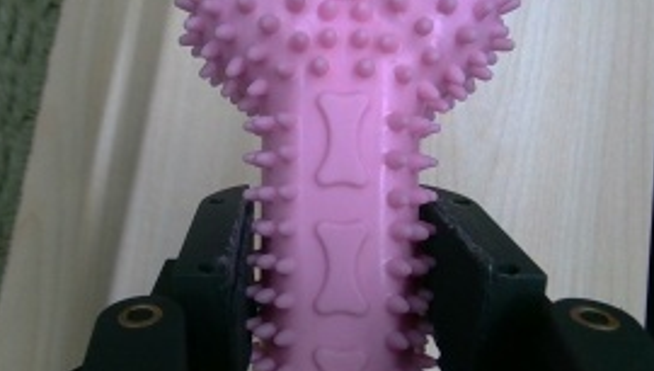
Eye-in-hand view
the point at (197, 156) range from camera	0.20 m.
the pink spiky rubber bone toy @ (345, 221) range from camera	0.07 m.
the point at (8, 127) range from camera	0.18 m.
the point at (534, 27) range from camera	0.21 m.
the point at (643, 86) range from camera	0.21 m.
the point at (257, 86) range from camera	0.07 m.
